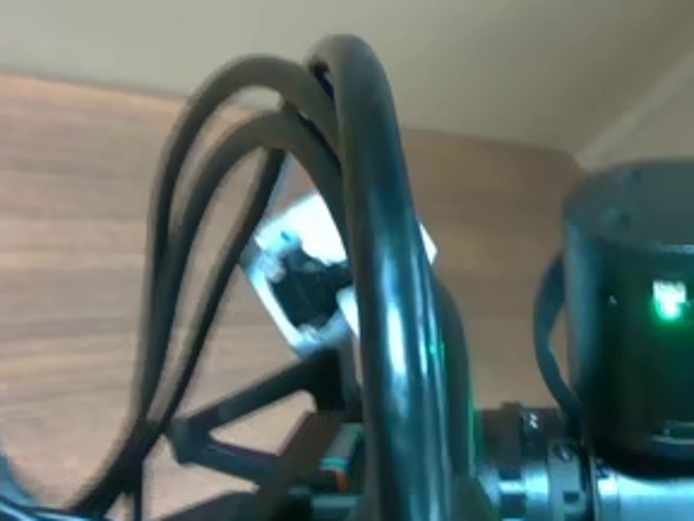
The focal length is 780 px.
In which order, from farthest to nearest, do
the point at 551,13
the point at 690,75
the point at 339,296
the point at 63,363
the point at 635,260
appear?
the point at 690,75 → the point at 551,13 → the point at 63,363 → the point at 339,296 → the point at 635,260

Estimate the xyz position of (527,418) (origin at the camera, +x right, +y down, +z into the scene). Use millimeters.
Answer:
(53, 47, 226)

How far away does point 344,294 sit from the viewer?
21.6 centimetres

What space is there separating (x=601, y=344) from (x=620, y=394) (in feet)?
0.047

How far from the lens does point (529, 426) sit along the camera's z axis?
0.224m

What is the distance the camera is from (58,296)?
0.519 metres

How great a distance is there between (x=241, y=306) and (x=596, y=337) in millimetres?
428

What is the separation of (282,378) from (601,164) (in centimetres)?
85.9

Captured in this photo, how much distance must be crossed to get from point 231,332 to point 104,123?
0.200 metres

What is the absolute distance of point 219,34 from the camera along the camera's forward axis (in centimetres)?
66.0

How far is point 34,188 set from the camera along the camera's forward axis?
559mm

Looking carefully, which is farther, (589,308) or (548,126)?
(548,126)

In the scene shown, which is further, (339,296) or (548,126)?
(548,126)

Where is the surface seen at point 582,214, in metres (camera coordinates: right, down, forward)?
(0.058, -0.011, 0.188)

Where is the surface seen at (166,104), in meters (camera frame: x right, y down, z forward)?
(-0.152, -0.134, 0.681)

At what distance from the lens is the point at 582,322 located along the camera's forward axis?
7.57 inches

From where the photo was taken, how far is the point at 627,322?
18.0 cm

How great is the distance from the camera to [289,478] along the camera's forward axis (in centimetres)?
20.0

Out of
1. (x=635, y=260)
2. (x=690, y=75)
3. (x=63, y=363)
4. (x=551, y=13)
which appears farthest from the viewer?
(x=690, y=75)

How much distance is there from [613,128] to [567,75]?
0.169 meters

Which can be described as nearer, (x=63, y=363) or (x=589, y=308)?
(x=589, y=308)

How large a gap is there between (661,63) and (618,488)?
884mm

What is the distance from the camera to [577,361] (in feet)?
0.660
